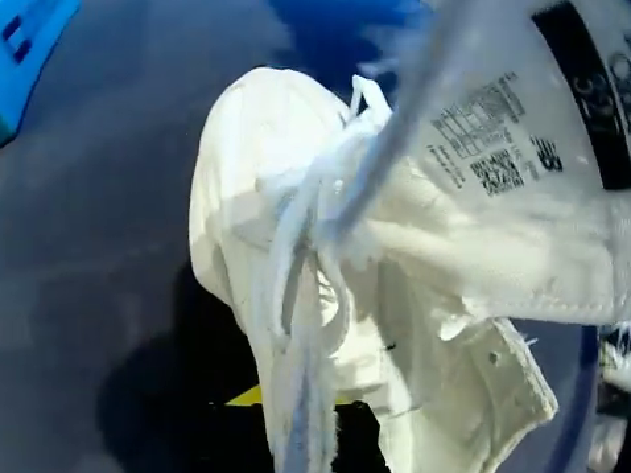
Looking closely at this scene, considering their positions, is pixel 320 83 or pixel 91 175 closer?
pixel 91 175

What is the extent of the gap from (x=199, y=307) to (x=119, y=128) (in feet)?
0.497

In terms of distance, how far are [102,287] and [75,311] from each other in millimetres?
26

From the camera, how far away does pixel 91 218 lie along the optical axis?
0.457 feet

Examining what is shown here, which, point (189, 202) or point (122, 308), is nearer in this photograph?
point (122, 308)

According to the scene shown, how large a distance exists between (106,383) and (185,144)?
0.536ft

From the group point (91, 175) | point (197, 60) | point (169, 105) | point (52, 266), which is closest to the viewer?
point (52, 266)

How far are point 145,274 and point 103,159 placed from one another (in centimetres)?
9.7

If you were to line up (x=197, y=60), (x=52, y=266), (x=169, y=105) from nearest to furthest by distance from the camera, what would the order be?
(x=52, y=266)
(x=169, y=105)
(x=197, y=60)

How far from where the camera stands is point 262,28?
0.759 ft

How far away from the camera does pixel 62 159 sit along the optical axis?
0.145m

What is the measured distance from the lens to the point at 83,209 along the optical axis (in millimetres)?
139

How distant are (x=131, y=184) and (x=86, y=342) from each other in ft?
0.347

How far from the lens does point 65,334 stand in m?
0.113

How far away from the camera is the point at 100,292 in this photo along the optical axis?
0.420 feet

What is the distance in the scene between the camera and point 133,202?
15.0 cm

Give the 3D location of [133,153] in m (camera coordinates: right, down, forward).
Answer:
(-0.124, -0.062, 0.159)

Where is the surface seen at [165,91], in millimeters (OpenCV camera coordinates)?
(-116, -122, 181)

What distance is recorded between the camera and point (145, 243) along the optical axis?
0.473 feet

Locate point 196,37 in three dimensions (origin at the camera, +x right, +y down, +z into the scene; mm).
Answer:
(-112, -206, 210)

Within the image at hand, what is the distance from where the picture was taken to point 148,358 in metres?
0.125

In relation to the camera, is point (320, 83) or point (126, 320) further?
point (320, 83)
